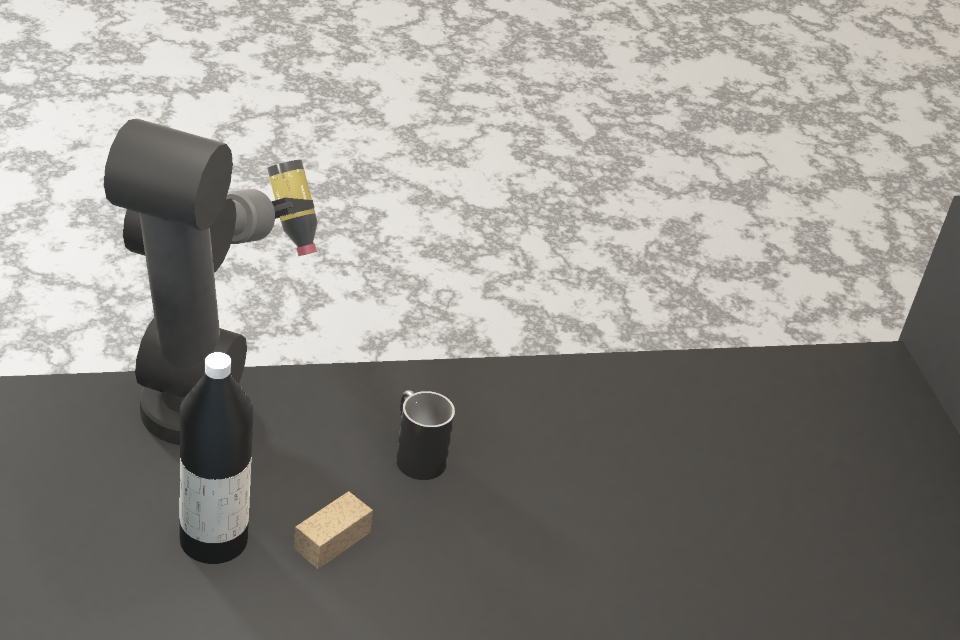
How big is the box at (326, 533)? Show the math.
Physical span ≈ 10.7 cm
Edge pixels: (299, 553), (366, 506)
Span in the image = sqrt((366 - 299)^2 + (553 - 506)^2) = 82 px
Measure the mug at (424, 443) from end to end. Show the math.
Physical span ≈ 12.3 cm
Edge pixels: (422, 479), (428, 391)
Span in the image = sqrt((428 - 422)^2 + (479 - 391)^2) = 88 px
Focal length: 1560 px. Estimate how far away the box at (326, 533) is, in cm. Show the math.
Distance from the camera = focal length * physical span / span in the image = 1560 * 10.7 / 82 = 203.6 cm
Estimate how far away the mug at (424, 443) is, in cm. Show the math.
Distance from the camera = focal length * physical span / span in the image = 1560 * 12.3 / 88 = 218.0 cm
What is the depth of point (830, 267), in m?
4.160
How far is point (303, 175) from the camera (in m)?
2.419
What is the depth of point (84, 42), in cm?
456.4
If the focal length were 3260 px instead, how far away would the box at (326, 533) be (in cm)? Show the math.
Distance from the camera = focal length * physical span / span in the image = 3260 * 10.7 / 82 = 425.4 cm
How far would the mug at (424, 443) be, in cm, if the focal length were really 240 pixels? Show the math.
Distance from the camera = focal length * physical span / span in the image = 240 * 12.3 / 88 = 33.5 cm
